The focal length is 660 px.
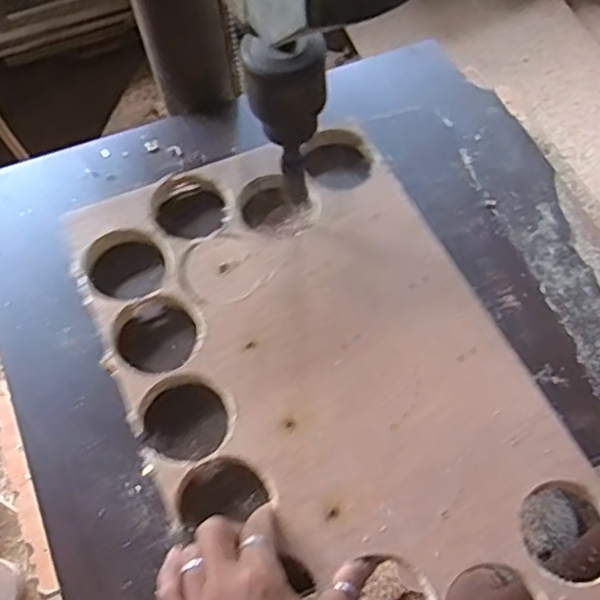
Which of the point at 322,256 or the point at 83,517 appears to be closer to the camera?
the point at 83,517

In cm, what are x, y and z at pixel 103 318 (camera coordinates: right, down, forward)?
(-14.5, 1.4, 49.2)

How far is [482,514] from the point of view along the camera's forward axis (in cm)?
42.3

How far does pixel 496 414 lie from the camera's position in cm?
46.0

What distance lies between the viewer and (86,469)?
455 millimetres

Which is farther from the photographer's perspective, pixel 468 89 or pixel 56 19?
pixel 56 19

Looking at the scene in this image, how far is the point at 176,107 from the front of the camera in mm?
643

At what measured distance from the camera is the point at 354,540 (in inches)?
16.26

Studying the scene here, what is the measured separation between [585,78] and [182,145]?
713 mm

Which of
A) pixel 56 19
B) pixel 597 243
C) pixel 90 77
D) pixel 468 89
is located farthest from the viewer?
pixel 56 19

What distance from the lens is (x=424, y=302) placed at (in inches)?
20.18

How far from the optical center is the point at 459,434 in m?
0.452

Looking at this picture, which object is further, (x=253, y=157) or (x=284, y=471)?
(x=253, y=157)

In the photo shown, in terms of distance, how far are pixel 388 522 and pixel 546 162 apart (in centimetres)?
36.8

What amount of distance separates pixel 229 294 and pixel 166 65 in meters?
0.236

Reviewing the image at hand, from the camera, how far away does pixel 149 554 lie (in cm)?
42.5

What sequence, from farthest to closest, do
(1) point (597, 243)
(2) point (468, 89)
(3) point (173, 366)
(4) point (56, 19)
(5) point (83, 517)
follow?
(4) point (56, 19)
(2) point (468, 89)
(1) point (597, 243)
(3) point (173, 366)
(5) point (83, 517)

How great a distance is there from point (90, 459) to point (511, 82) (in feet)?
2.840

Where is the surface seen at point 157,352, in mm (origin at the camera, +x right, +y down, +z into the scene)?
(-106, 39, 492)

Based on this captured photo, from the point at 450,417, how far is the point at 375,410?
5.4cm

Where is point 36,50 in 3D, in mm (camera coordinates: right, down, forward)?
(-507, -478, 1325)

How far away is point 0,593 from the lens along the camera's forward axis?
0.663m

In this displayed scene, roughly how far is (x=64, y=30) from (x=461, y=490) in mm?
1239
